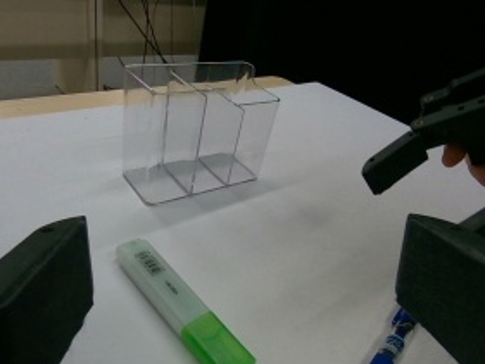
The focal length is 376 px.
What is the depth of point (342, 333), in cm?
24.9
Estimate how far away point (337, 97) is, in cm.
65.5
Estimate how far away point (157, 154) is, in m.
0.294
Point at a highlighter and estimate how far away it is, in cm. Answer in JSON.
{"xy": [185, 311], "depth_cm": 22.4}
